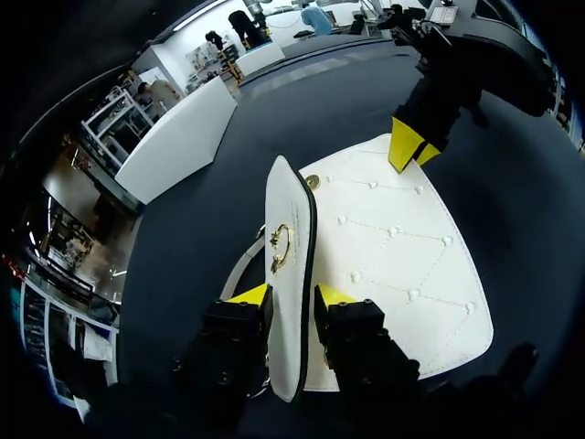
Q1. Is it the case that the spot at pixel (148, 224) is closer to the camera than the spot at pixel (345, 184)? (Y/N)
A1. N

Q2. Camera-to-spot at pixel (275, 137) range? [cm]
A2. 36.1 centimetres

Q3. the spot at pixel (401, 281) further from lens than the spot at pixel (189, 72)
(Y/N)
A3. N

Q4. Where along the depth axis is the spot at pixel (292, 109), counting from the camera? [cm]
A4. 41.2 centimetres

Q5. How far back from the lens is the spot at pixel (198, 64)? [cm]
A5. 358.2 centimetres

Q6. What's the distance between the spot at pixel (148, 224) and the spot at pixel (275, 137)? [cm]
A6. 39.2 centimetres

